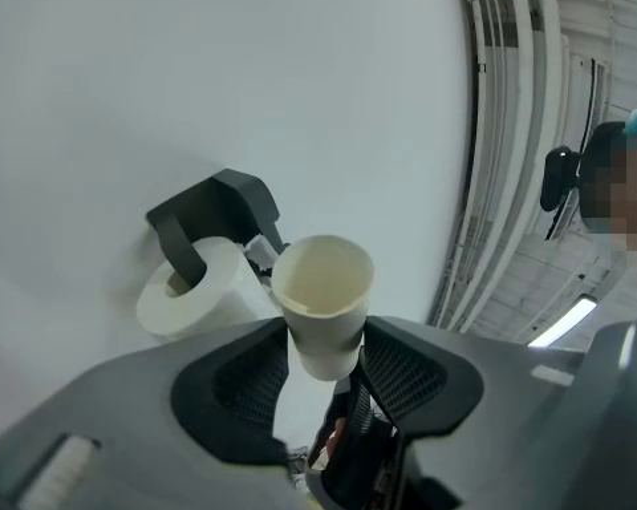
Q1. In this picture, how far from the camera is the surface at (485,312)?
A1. 240.2 centimetres

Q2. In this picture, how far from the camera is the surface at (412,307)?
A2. 137.5 centimetres

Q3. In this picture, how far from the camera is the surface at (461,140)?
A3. 93.0 centimetres

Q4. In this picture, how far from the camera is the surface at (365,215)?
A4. 46.2 centimetres

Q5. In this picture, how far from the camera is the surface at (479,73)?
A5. 66.8 centimetres

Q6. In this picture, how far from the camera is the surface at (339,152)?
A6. 32.3 centimetres

